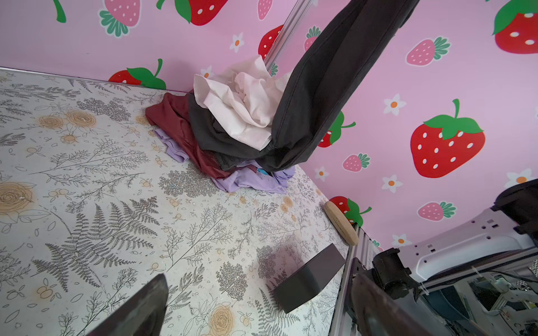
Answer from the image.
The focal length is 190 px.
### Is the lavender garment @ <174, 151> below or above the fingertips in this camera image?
Above.

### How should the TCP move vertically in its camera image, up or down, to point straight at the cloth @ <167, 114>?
up

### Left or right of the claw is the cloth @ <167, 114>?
left

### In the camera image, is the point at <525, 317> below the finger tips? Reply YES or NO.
YES.

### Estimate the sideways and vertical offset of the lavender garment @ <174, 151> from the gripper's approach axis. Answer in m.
left: 0.189, down: 0.055

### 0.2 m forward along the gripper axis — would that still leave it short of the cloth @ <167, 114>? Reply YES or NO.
YES.

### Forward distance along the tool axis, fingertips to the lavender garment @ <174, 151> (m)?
0.338

